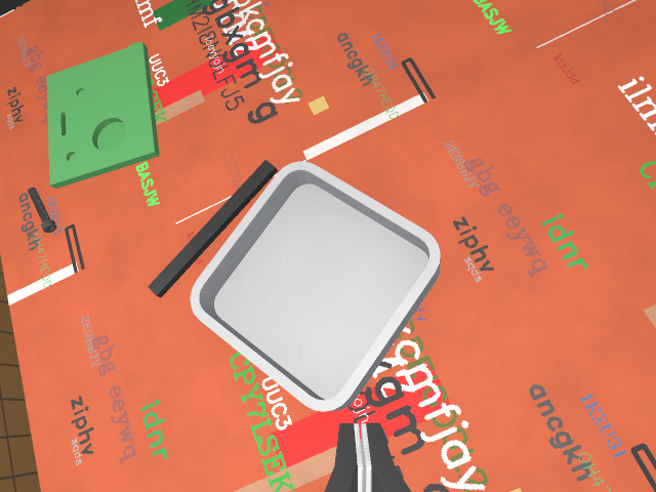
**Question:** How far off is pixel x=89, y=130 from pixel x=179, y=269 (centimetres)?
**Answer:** about 19.1 cm

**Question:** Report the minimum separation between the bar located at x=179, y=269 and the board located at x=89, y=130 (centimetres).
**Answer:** about 9.7 cm

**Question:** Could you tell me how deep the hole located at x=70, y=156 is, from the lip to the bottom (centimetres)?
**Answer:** about 0.5 cm

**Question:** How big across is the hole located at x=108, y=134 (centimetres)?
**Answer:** about 3.7 cm

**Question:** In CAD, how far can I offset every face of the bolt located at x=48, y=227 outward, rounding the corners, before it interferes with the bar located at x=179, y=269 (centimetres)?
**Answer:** about 12.8 cm

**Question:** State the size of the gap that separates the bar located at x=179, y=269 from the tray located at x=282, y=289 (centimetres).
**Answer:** about 2.0 cm

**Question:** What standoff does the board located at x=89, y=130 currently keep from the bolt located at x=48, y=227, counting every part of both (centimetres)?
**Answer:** about 1.5 cm

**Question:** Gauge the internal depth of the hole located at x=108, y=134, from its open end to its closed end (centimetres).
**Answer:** about 0.8 cm

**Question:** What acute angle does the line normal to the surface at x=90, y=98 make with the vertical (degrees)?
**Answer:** about 0°

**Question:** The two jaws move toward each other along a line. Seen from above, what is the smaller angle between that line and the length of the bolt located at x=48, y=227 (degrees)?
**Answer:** about 57°

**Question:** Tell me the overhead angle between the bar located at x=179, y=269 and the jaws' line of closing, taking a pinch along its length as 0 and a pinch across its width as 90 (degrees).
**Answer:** about 46°

